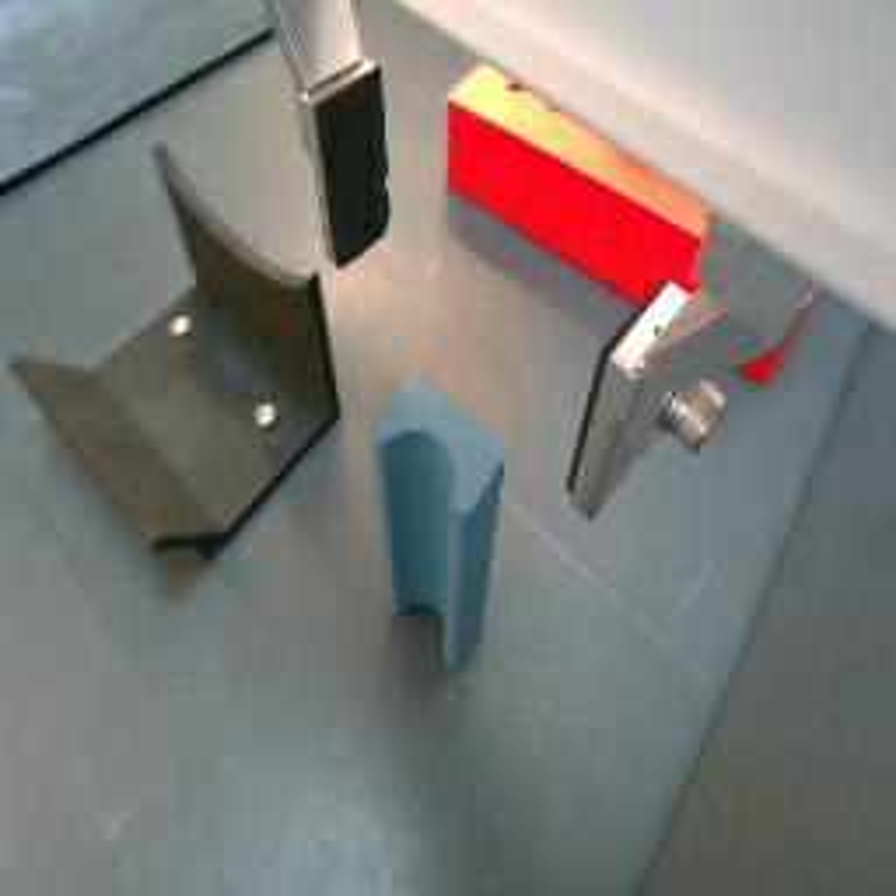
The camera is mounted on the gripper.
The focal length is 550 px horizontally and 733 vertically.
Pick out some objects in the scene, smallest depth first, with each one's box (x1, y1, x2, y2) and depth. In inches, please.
- blue plastic block: [371, 378, 508, 665], 7.0 in
- black metal bracket: [14, 147, 340, 550], 11.3 in
- red wooden block: [448, 66, 808, 382], 13.1 in

